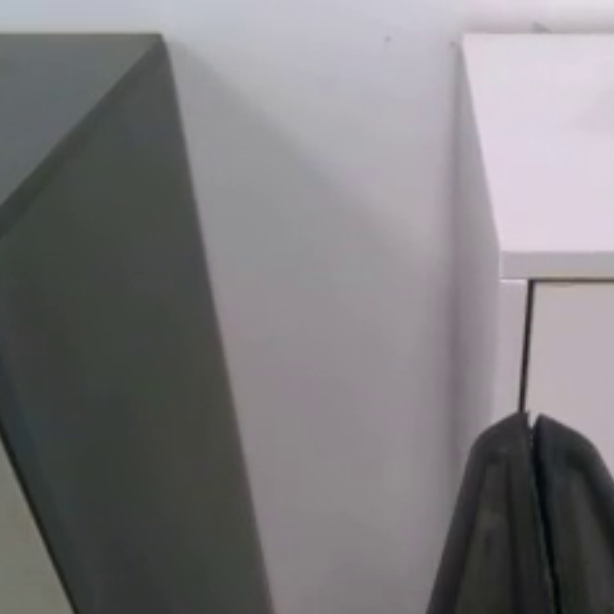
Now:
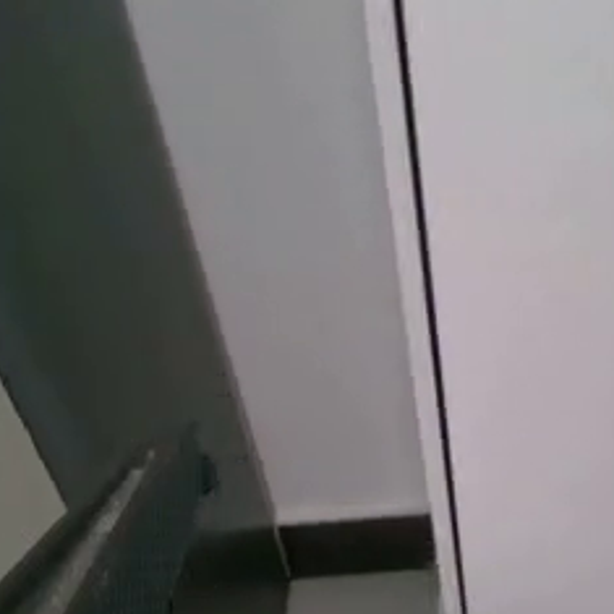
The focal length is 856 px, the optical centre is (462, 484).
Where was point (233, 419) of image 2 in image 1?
out of view
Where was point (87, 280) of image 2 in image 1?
out of view
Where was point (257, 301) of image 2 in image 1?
[312, 588]
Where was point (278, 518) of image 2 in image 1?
out of view
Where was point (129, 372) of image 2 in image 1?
out of view
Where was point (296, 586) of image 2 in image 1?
out of view
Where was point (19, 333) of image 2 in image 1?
out of view
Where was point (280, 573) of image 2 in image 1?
out of view
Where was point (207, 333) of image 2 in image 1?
out of view
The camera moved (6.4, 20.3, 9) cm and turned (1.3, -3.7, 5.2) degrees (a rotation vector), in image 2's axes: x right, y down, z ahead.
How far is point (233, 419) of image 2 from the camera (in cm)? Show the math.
In image 1: out of view, so can't triangulate
Depth ≈ 54.2 cm
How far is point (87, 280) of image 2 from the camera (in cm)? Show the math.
In image 1: out of view, so can't triangulate
Depth ≈ 35.0 cm
